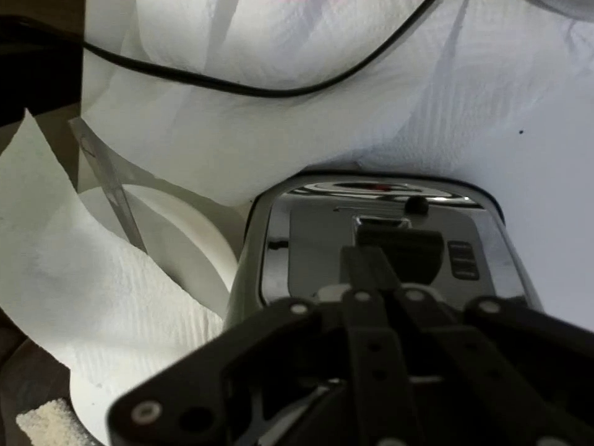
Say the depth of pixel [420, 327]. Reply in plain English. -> About 11.1 centimeters.
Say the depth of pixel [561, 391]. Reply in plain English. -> About 10.7 centimeters.
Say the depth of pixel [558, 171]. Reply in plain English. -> About 31.5 centimeters.
